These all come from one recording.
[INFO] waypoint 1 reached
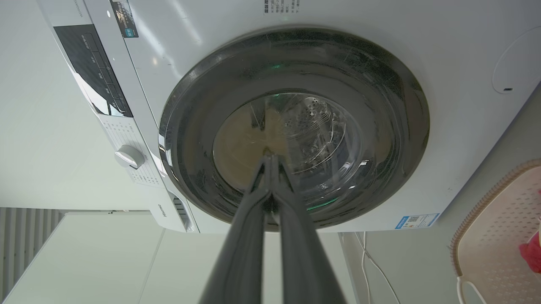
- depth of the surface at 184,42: 304 mm
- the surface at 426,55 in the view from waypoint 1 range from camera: 320 mm
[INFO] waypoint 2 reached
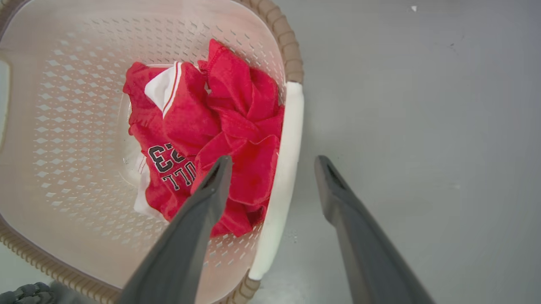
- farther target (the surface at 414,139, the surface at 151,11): The surface at 414,139
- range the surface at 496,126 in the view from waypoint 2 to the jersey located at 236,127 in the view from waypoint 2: 309 mm
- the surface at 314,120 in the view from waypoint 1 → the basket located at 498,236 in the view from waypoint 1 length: 430 mm
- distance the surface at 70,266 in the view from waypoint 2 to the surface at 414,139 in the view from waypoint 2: 378 mm
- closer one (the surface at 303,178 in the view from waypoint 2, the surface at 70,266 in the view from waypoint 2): The surface at 70,266 in the view from waypoint 2
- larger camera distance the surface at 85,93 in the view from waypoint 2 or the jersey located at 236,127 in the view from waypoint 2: The surface at 85,93 in the view from waypoint 2
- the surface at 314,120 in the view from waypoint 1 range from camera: 414 mm
